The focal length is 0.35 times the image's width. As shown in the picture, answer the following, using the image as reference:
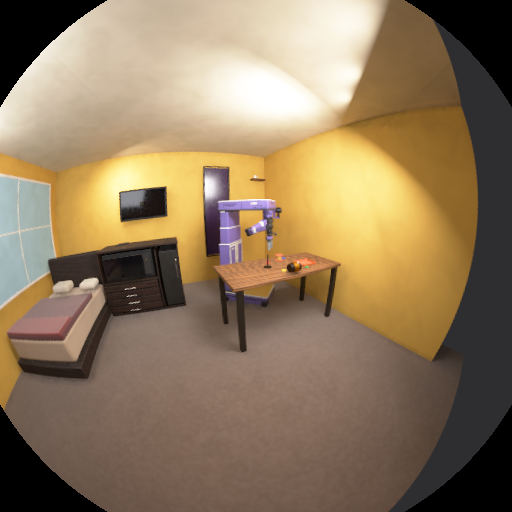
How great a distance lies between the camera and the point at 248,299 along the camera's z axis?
268.2cm

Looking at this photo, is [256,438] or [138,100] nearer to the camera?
[256,438]

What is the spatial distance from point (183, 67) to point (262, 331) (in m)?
2.851

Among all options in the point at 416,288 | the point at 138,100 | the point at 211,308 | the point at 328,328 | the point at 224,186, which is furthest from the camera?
the point at 224,186

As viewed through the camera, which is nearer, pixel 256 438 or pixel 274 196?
pixel 256 438

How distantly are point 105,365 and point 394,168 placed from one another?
150.81 inches

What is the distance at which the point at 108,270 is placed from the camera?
6.506ft

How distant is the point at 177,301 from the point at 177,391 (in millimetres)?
1593

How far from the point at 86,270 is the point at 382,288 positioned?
13.803ft

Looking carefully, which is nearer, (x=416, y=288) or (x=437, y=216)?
(x=437, y=216)

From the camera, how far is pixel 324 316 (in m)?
2.325

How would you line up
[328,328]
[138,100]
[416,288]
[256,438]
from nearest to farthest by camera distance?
[256,438]
[138,100]
[416,288]
[328,328]

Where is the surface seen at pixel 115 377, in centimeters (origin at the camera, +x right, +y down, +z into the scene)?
(-141.2, 122.1, 109.2)

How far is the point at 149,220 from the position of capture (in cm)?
292.3

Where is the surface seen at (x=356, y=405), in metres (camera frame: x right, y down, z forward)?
(0.830, 1.234, 0.934)

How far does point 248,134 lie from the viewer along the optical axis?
237.3 cm

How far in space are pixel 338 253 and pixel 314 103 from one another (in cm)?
197.0

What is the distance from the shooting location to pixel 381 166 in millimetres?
1505

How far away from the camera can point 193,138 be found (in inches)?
91.79

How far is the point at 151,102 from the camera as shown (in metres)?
1.121

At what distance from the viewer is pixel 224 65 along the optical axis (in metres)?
0.815

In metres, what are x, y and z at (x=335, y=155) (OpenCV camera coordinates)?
(1.112, -1.406, 2.050)

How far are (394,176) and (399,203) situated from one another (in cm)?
30.6
